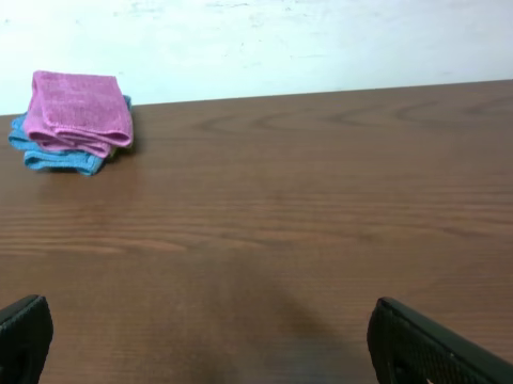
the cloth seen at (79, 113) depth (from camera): 422 mm
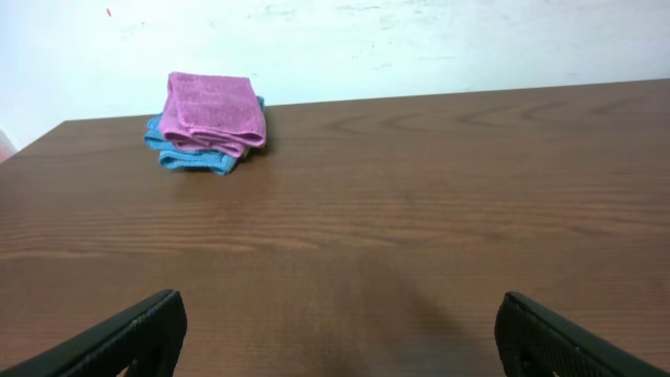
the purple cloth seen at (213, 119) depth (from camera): 418 mm
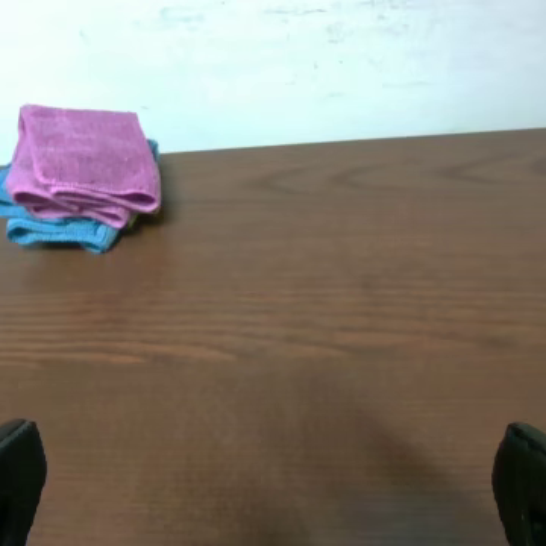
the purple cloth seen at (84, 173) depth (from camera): 418 mm
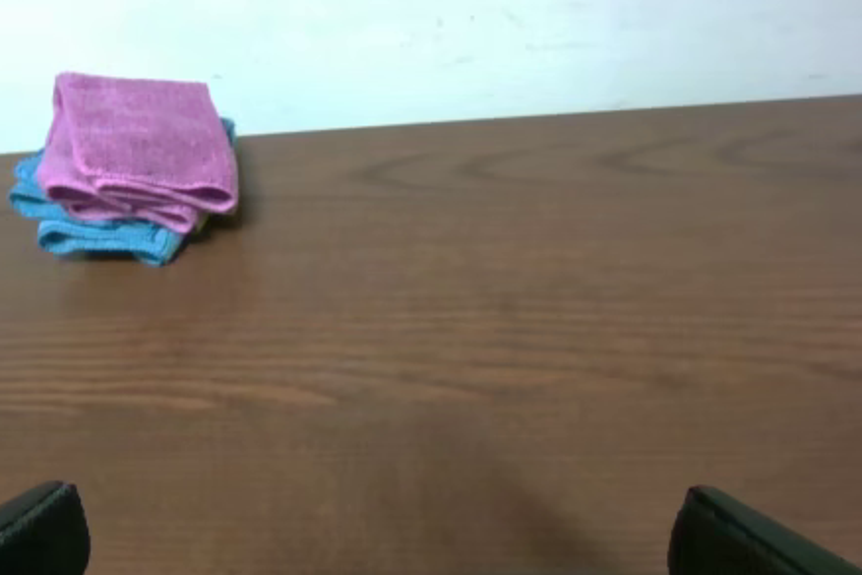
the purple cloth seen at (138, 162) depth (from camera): 418 mm
